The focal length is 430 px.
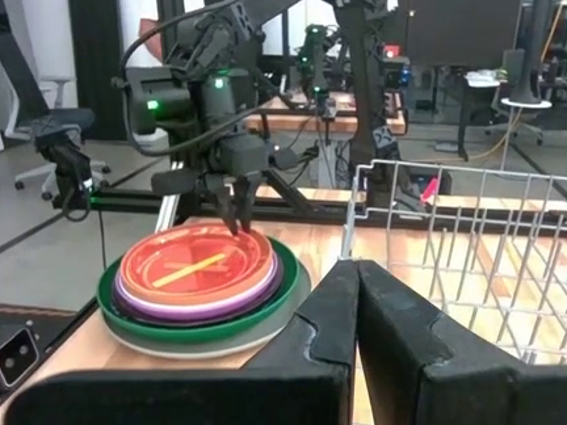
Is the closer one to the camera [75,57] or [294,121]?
[294,121]

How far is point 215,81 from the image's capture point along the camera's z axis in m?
0.509

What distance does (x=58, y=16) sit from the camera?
3796 millimetres

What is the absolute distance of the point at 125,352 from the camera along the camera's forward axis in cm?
49.2

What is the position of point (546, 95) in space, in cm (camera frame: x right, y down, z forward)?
(241.0, -107.7, 365.7)

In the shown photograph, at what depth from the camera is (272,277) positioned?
1.715 ft

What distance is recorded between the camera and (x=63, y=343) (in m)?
0.511

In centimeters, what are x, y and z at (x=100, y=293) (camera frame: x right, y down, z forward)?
(-21.5, 9.5, 53.1)

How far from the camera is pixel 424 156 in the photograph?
4118 millimetres

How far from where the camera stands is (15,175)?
12.310 feet

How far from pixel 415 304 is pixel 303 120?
2098 mm

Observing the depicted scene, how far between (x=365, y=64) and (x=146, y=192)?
1.700 ft

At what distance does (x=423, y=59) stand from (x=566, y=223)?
3685mm

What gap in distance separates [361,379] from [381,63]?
497 millimetres

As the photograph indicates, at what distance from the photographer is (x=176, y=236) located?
60.2 centimetres

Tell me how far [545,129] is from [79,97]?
489.3cm

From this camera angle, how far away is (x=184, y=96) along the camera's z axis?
50.6 centimetres

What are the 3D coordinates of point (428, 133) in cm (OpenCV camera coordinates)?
(171.4, -93.7, 488.5)

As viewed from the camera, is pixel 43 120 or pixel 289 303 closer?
pixel 289 303

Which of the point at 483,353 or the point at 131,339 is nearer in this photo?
the point at 483,353

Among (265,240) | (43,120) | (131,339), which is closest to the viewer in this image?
(131,339)

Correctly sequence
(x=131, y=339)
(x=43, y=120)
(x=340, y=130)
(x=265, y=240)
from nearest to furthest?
1. (x=131, y=339)
2. (x=265, y=240)
3. (x=43, y=120)
4. (x=340, y=130)

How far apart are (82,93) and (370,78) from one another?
4.038 meters
